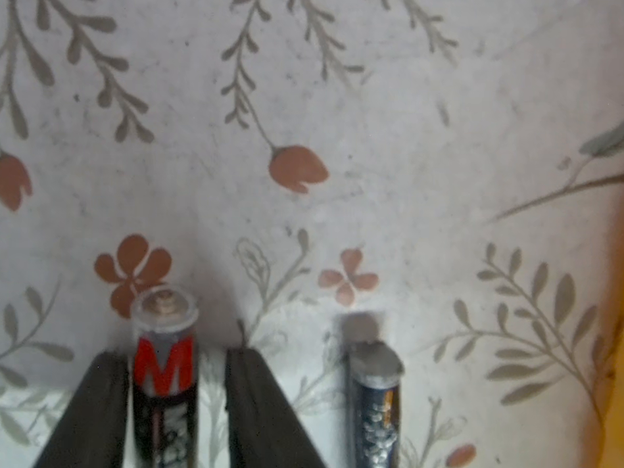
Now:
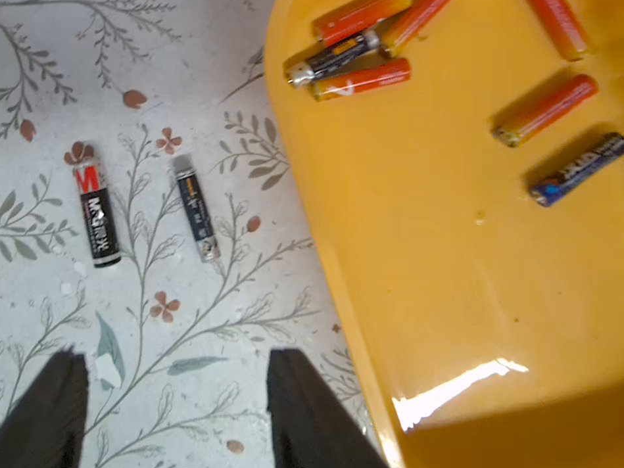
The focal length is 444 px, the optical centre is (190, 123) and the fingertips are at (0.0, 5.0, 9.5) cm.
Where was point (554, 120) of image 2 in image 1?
out of view
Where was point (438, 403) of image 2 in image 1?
out of view
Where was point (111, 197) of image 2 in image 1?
[201, 389]
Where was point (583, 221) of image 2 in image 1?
out of view
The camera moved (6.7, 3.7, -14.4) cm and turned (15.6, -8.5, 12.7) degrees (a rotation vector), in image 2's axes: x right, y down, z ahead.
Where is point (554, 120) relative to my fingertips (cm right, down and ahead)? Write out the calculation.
Match in image 1: out of view, so can't triangulate
Depth: about 19.5 cm
Right of the camera = (x - centre x) * depth / focal length = (554 - 190) * 19.5 / 444 = 16.0 cm
Down from the camera = (y - centre y) * depth / focal length = (120 - 123) * 19.5 / 444 = -0.1 cm
Offset = (right, down, depth) - fingertips = (16.0, -0.1, 19.5) - (0.0, 5.0, 9.5) = (16.0, -5.1, 10.0) cm
Between the fingers? no
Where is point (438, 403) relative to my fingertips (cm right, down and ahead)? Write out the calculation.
Match in image 1: out of view, so can't triangulate
Depth: about 19.6 cm
Right of the camera: about 11.1 cm
Down from the camera: about 11.7 cm
Offset = (right, down, depth) - fingertips = (11.1, 11.7, 19.6) - (0.0, 5.0, 9.5) = (11.1, 6.7, 10.1) cm
Between the fingers? no
